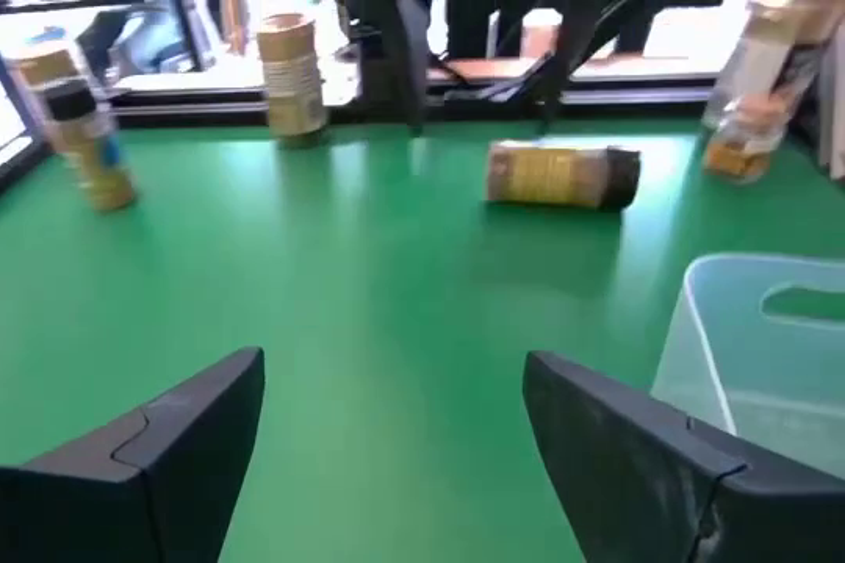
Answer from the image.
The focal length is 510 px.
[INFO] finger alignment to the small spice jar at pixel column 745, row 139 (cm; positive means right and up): (+28, +3)
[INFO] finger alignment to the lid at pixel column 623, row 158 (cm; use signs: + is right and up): (+18, +2)
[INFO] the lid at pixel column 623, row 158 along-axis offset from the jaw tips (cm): 26
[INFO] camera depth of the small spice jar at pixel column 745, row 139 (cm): 37
